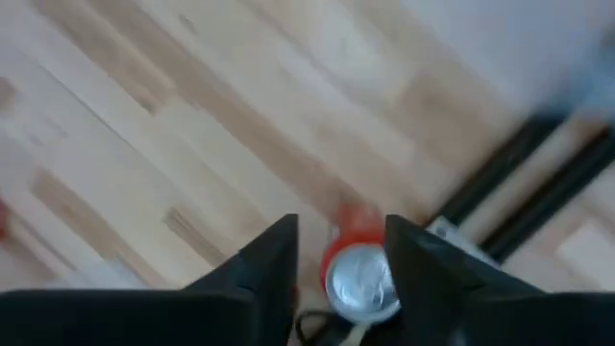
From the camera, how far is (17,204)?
378 mm

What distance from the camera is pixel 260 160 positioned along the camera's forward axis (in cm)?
33.4

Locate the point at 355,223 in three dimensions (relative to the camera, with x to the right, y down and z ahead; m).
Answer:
(0.046, 0.050, 0.329)

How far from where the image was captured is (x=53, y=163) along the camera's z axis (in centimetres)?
36.6

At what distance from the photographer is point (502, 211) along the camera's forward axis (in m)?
0.30

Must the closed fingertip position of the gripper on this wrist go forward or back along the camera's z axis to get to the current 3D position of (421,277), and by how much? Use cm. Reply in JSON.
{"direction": "back", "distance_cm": 3.3}

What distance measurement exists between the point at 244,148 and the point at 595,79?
341 mm

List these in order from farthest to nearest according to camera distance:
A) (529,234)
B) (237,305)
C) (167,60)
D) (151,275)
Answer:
1. (151,275)
2. (167,60)
3. (529,234)
4. (237,305)

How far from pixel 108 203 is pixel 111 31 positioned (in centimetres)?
19.3

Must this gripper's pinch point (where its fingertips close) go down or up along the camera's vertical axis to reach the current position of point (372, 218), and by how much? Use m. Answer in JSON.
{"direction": "down", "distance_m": 0.026}

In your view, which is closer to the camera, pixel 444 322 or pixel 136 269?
pixel 444 322

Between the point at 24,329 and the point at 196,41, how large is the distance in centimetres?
34.3

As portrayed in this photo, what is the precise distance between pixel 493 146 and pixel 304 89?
0.639ft

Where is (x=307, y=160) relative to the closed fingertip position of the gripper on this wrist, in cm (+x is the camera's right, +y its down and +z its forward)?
(-1.5, -3.6, 21.8)

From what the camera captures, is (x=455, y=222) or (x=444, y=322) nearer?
(x=444, y=322)

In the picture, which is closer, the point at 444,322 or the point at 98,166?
the point at 444,322

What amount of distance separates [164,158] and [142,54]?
115mm

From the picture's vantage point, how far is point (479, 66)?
29.4 centimetres

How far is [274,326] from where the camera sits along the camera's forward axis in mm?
70

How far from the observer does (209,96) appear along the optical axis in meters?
0.33

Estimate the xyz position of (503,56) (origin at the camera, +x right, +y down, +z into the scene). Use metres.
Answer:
(0.180, -0.113, 0.290)

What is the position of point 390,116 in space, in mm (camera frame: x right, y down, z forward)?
(79, -60, 311)

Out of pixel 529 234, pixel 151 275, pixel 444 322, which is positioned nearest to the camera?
pixel 444 322

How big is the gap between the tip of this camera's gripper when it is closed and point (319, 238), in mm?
232

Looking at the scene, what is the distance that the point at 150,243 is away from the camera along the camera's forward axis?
363 mm

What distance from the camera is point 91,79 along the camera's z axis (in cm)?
34.7

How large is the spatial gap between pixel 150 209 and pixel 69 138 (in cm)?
12.6
